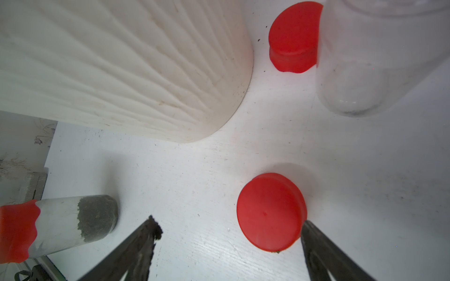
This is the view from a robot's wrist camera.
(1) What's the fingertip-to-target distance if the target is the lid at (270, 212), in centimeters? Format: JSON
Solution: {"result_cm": 7.2}
